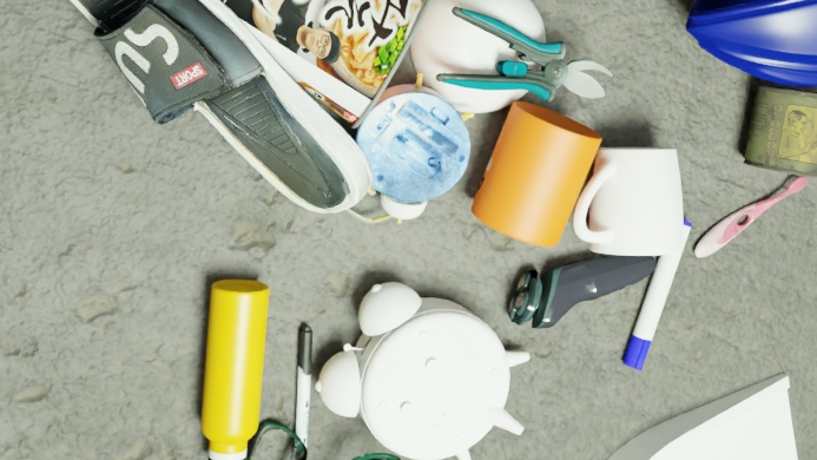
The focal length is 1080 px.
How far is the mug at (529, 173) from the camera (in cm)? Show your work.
Opposite edges: (558, 112), (509, 238)
Real size parallel to the image plane ~ 11.1 cm
Size in pixels = sqrt((558 - 509)**2 + (238 - 112)**2) = 135 px
Distance from the camera = focal length * real size / size in pixels = 1080 * 11.1 / 135 = 88.8 cm
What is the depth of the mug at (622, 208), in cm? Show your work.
Opposite edges: (572, 218), (685, 218)
Real size parallel to the image plane ~ 9.6 cm
Size in pixels = 685 - 572 = 113 px
Distance from the camera = focal length * real size / size in pixels = 1080 * 9.6 / 113 = 91.8 cm
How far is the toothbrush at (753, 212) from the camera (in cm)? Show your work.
Opposite edges: (694, 256), (804, 176)
Real size parallel to the image plane ~ 12.8 cm
Size in pixels = sqrt((804 - 694)**2 + (256 - 176)**2) = 136 px
Distance from the camera = focal length * real size / size in pixels = 1080 * 12.8 / 136 = 101.6 cm
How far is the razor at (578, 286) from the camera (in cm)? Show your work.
Opposite edges: (508, 301), (653, 272)
Real size parallel to the image plane ~ 12.9 cm
Size in pixels = sqrt((653 - 508)**2 + (301 - 272)**2) = 148 px
Distance from the camera = focal length * real size / size in pixels = 1080 * 12.9 / 148 = 94.1 cm
